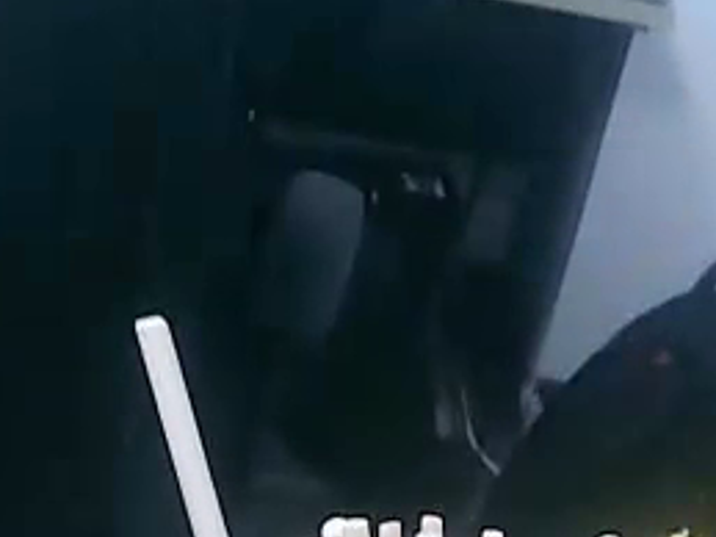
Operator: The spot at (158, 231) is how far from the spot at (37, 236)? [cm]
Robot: ~6.4cm.
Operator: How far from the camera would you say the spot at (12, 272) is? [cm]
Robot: ~70.2cm.
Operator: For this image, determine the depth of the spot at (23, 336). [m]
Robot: ~0.719m.
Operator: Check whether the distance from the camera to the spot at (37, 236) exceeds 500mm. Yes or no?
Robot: Yes.
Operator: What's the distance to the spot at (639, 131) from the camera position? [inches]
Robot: ~83.3in.
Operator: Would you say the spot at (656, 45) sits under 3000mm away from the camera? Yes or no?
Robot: Yes.
